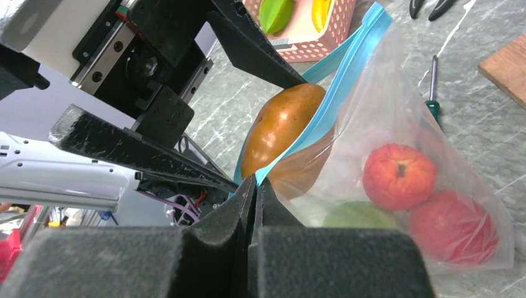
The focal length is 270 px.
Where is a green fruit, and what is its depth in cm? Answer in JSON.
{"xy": [271, 25], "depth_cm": 53.0}
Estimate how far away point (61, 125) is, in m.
0.12
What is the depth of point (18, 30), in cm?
11.0
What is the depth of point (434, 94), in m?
0.36
